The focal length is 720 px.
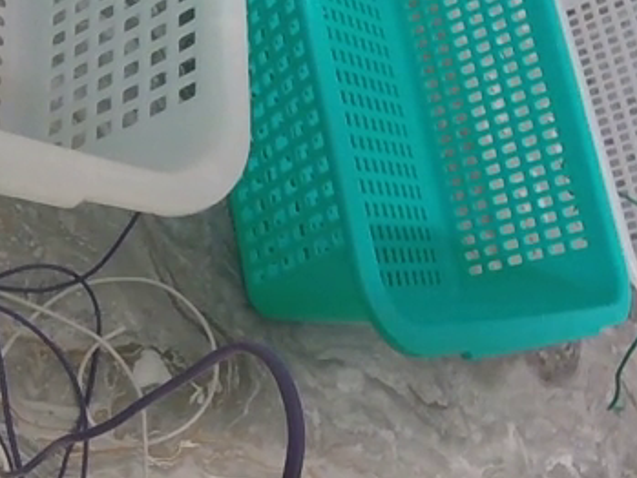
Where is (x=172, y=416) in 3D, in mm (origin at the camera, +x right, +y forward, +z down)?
(-65, 313, 80)

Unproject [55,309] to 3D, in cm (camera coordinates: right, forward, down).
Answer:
(-10.8, 28.6, 2.9)

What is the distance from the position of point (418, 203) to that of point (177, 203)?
308 millimetres

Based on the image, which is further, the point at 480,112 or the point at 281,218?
the point at 480,112

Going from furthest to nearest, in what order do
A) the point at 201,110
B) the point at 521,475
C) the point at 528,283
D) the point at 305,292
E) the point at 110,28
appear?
the point at 521,475, the point at 528,283, the point at 305,292, the point at 110,28, the point at 201,110

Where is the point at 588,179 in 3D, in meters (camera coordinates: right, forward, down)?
(0.168, 0.466, -0.037)

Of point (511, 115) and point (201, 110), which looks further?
point (511, 115)

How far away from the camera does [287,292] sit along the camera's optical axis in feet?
1.09

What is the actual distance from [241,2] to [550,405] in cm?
42.6

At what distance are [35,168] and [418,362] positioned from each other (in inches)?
12.67

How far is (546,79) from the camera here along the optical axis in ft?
1.59

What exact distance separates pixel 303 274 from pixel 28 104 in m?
0.14

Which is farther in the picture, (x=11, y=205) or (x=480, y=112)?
(x=480, y=112)

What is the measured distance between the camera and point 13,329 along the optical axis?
0.890 feet

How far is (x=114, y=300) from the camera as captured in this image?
30.8 cm

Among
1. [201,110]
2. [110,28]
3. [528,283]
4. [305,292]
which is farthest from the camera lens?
[528,283]

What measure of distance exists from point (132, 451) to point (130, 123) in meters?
0.14

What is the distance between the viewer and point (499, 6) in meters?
0.51

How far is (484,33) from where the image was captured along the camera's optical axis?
512mm

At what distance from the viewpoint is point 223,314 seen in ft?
1.15

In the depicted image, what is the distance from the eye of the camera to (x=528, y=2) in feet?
1.63

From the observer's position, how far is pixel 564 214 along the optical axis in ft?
1.55

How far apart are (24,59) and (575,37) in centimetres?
59.1
